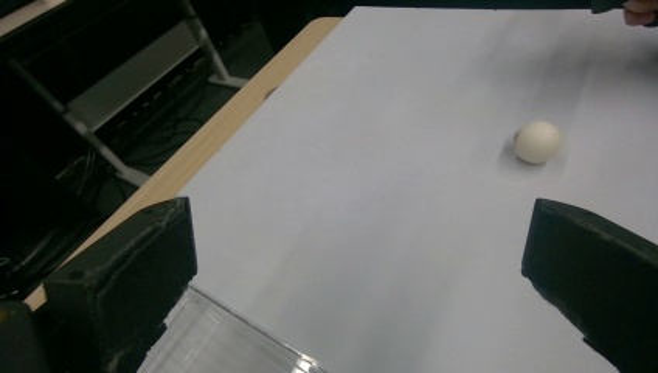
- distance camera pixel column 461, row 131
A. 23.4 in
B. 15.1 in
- B. 15.1 in
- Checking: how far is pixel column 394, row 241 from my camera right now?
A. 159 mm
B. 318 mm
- B. 318 mm
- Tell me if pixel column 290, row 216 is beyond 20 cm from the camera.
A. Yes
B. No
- A. Yes
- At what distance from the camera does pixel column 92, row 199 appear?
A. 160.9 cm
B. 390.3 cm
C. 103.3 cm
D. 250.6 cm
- A. 160.9 cm
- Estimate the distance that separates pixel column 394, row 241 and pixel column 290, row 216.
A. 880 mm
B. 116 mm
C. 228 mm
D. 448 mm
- B. 116 mm
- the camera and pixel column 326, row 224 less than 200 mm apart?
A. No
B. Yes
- A. No
